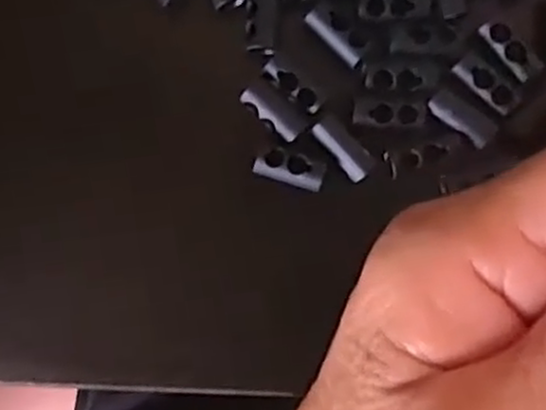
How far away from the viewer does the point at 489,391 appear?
0.399 ft

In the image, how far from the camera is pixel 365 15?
0.18 meters

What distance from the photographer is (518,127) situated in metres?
0.19

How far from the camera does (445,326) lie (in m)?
0.13

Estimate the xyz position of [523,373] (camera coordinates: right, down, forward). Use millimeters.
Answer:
(39, 26, 121)

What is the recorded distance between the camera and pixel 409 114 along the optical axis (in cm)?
18.4

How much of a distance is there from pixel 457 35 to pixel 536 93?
0.078 feet

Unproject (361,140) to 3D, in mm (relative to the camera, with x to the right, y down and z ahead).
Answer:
(22, -16, 185)

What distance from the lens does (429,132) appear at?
18.5cm

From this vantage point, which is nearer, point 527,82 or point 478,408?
point 478,408

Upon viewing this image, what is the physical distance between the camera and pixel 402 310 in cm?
13.1

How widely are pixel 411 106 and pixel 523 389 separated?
83 mm

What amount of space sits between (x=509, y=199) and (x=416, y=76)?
0.06m

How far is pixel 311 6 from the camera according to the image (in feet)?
0.60

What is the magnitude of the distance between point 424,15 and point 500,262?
3.16 inches

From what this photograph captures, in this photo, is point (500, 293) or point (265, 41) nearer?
point (500, 293)

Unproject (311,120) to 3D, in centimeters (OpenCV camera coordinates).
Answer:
(1.0, -2.2, 18.5)

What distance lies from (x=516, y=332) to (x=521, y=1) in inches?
3.76

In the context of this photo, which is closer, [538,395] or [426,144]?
[538,395]

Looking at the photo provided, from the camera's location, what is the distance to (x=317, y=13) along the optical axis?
18.4 centimetres
